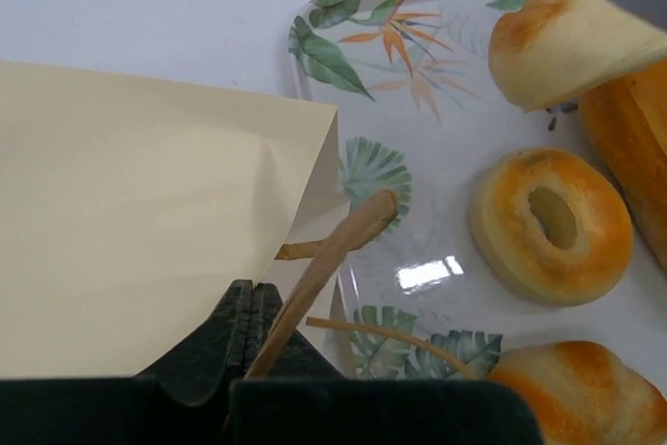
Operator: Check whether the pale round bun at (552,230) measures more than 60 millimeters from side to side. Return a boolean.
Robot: True
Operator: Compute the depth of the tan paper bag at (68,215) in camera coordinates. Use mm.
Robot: The depth is 239 millimeters.
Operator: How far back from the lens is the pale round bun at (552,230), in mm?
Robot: The camera is 287 millimeters from the pale round bun at (552,230).
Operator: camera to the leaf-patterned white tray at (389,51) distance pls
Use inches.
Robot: I'd estimate 13.5 inches.
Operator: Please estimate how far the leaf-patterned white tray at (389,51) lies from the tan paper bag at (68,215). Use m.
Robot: Estimated: 0.243 meters.
